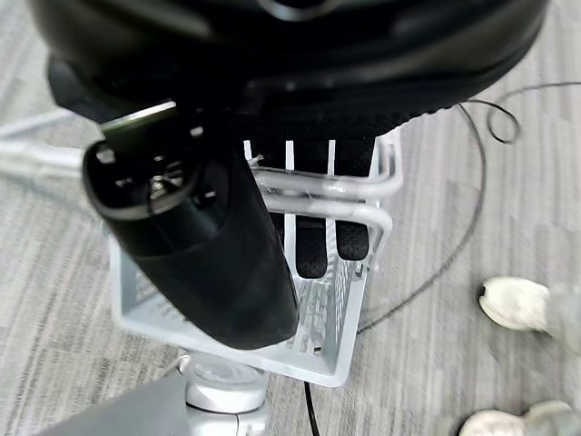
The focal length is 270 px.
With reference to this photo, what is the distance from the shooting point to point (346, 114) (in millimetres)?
59

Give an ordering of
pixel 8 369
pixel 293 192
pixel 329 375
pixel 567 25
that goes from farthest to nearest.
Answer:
pixel 567 25
pixel 8 369
pixel 329 375
pixel 293 192

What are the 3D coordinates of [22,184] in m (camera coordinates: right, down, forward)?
(-0.577, -0.088, 0.592)

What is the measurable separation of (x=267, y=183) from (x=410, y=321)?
61.3cm

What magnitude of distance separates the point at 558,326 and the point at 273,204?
823mm

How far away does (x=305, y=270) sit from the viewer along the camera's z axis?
128mm

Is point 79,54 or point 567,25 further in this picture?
point 567,25

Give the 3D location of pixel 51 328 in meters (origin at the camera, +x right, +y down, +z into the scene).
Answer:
(-0.469, 0.203, 0.539)

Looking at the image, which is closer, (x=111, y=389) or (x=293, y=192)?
(x=293, y=192)

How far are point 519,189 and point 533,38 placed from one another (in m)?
0.851

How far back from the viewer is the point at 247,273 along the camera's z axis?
0.219ft

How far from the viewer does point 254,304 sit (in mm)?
75

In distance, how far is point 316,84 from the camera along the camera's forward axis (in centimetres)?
5.2

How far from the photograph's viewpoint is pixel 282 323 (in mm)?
88

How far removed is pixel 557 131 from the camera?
0.763 m

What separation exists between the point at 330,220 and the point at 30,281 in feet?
2.315

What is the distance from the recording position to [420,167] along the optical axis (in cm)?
69.2

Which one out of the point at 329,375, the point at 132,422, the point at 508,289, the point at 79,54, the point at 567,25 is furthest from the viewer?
the point at 567,25

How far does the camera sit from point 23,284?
0.550m

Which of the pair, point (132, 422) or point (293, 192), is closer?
point (293, 192)

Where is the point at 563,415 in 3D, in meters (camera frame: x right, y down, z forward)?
(0.606, 0.420, 0.585)

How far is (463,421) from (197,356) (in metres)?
0.601

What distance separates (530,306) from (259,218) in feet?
2.673
